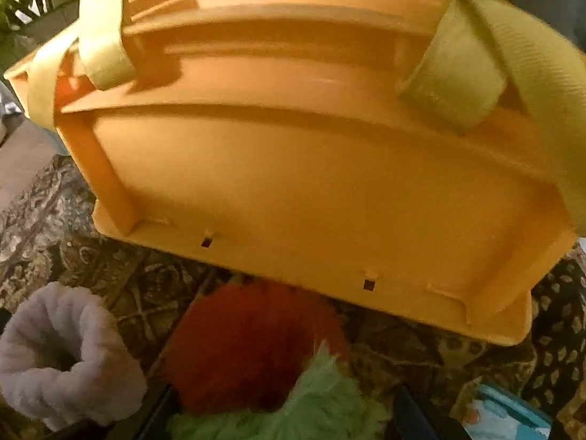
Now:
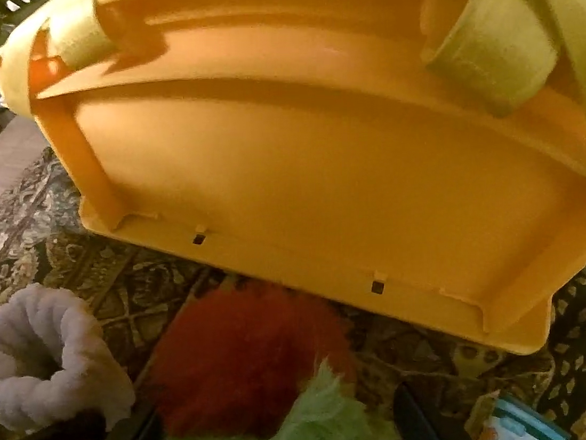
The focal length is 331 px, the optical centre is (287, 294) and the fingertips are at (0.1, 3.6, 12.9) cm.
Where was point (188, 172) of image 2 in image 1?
[198, 183]
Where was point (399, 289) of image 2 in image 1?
[389, 286]
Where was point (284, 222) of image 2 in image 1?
[284, 226]
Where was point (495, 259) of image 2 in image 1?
[472, 257]
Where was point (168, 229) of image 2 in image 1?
[178, 234]
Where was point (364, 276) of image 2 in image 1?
[357, 275]
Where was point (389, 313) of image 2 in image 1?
[380, 308]
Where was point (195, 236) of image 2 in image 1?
[204, 240]
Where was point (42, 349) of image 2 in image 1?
[60, 344]
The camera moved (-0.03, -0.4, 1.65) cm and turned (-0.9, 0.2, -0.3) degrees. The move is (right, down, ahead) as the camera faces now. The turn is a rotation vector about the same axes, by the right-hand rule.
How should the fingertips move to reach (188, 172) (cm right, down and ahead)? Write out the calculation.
In image 1: (198, 183)
Lens distortion: too large to triangulate
Estimated depth ~ 13.1 cm
Right of the camera ~ -4.2 cm
Down from the camera ~ -5.2 cm
From the fingertips = (right, down, depth) - fingertips = (-4.2, -5.2, 13.1) - (0.1, 3.6, 12.9) = (-4.3, -8.8, 0.2) cm
Between the fingers? no
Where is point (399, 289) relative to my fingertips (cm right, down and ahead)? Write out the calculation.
In image 1: (389, 286)
Lens distortion: too large to triangulate
Estimated depth ~ 14.9 cm
Right of the camera ~ 5.3 cm
Down from the camera ~ -0.2 cm
From the fingertips = (right, down, depth) - fingertips = (5.3, -0.2, 14.9) - (0.1, 3.6, 12.9) = (5.2, -3.8, 2.0) cm
Between the fingers? no
